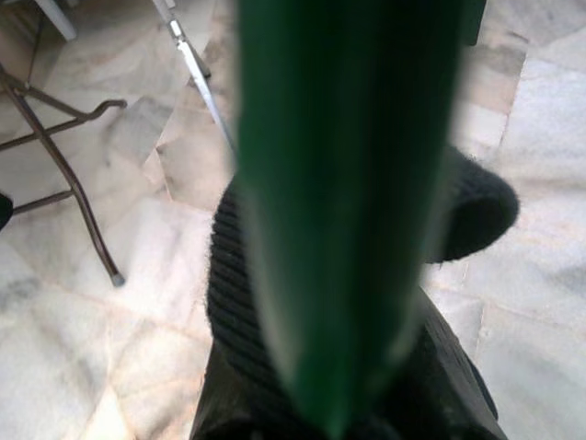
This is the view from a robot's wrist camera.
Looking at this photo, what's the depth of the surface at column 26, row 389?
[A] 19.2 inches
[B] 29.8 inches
B
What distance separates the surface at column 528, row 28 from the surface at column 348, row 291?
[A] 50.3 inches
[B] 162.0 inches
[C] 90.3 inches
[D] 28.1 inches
A
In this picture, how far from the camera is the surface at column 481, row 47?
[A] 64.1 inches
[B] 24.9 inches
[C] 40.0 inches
C
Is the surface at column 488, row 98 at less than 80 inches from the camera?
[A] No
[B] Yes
B
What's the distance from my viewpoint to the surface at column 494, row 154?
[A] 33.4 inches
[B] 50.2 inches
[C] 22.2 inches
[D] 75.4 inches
A
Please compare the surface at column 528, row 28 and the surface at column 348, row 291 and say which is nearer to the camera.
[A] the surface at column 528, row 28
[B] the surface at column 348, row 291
B
